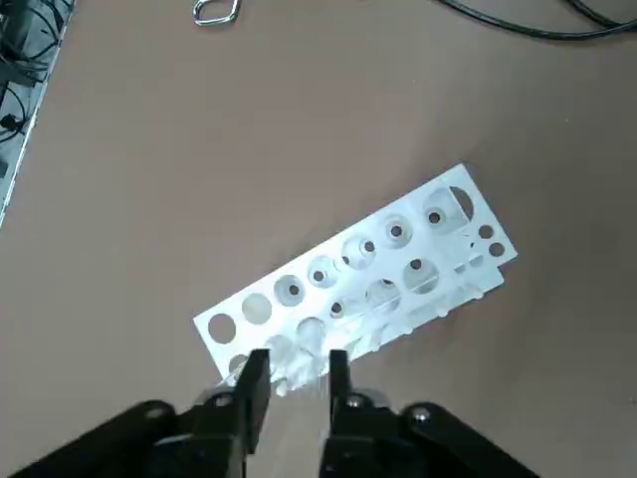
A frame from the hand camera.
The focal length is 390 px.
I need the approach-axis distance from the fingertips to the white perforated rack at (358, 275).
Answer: roughly 10.7cm
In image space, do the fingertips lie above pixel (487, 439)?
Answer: yes
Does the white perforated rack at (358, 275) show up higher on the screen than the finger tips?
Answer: yes
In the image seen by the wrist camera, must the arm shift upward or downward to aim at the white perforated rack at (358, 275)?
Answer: up
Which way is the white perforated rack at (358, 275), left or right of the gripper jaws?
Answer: right
